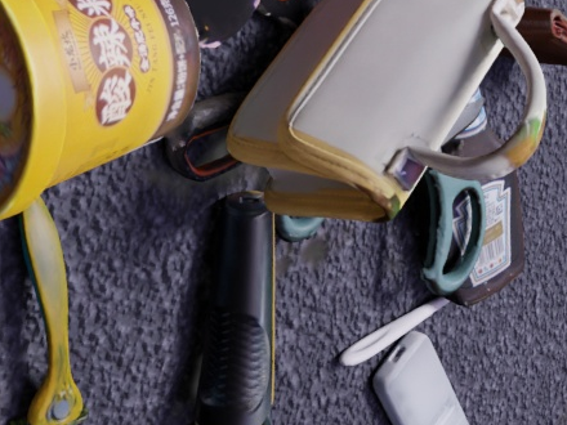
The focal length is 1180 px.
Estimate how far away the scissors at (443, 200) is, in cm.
76.1
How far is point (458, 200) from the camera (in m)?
0.804
